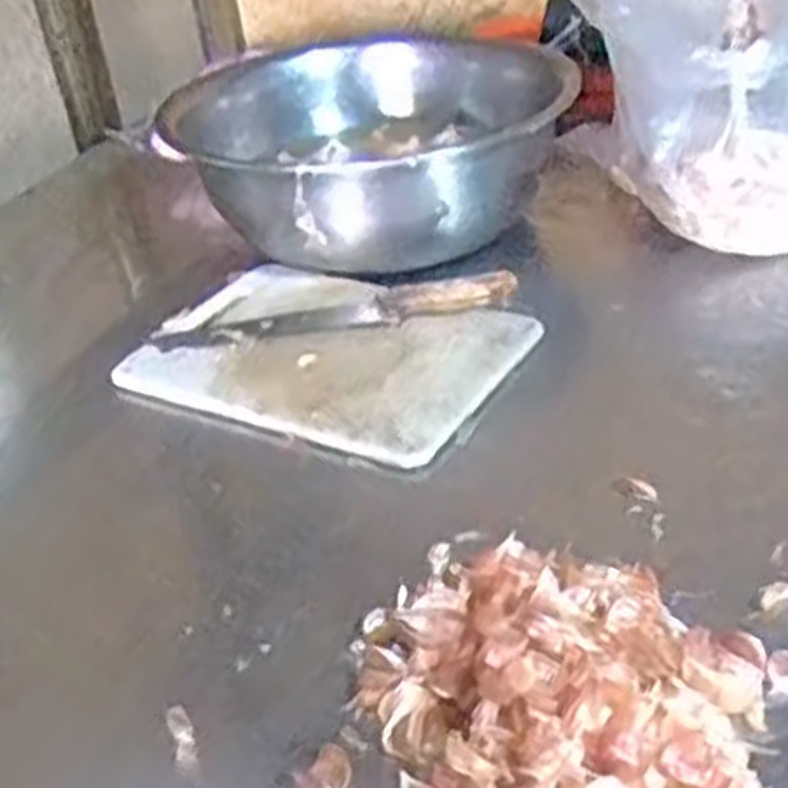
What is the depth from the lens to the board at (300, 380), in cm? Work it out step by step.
Edge pixels: (112, 382), (543, 325)
True size across the view: about 40.8 cm
Apparent size = sqrt((543 - 112)^2 + (382 - 325)^2) = 435 px
Focal length: about 1090 px
Depth = focal length * true size / apparent size = 1090 * 40.8 / 435 = 102.2 cm
